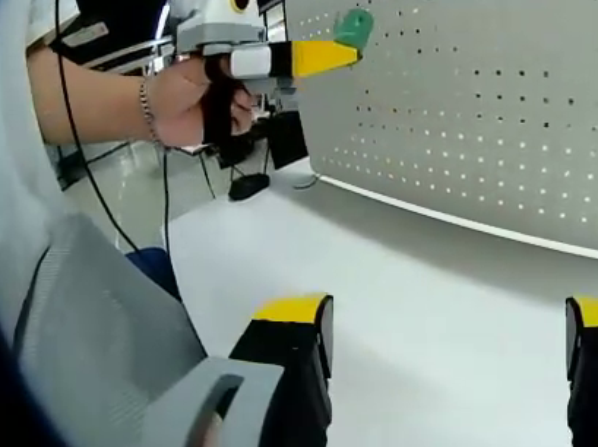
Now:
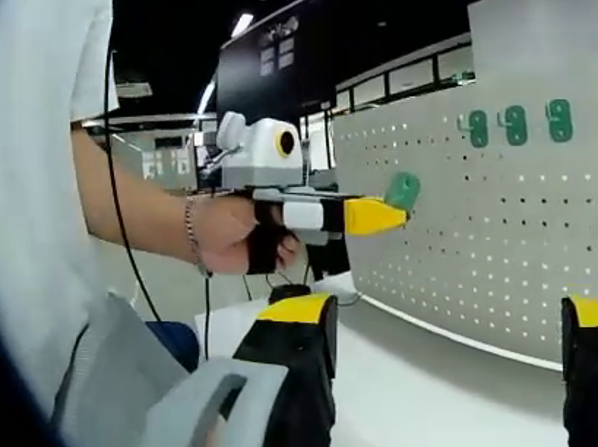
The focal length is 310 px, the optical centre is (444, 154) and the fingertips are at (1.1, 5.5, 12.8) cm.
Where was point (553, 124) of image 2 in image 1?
out of view
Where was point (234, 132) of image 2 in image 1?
out of view
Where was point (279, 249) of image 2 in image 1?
[233, 107]
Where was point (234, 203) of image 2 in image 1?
[186, 65]
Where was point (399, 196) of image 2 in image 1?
[349, 32]
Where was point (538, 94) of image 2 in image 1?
out of view
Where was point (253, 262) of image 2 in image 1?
[208, 127]
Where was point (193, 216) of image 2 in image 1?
[147, 90]
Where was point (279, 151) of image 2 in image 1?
[233, 6]
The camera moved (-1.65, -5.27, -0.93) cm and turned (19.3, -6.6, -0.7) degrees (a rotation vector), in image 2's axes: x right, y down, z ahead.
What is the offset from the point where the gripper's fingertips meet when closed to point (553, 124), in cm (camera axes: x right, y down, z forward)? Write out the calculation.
Match in image 1: out of view, so can't triangulate
Depth: about 31.2 cm
Right of the camera: about 11.4 cm
Down from the camera: about -3.1 cm
Offset = (right, down, depth) - fingertips = (11.4, -3.1, 31.2) - (1.1, 5.5, 12.8) = (10.3, -8.6, 18.4) cm
Between the fingers? no
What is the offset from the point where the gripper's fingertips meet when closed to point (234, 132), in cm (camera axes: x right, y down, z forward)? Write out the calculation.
Match in image 1: out of view, so can't triangulate
Depth: about 23.4 cm
Right of the camera: about -19.1 cm
Down from the camera: about -2.0 cm
Offset = (right, down, depth) - fingertips = (-19.1, -2.0, 23.4) - (1.1, 5.5, 12.8) = (-20.2, -7.5, 10.6) cm
Between the fingers? no
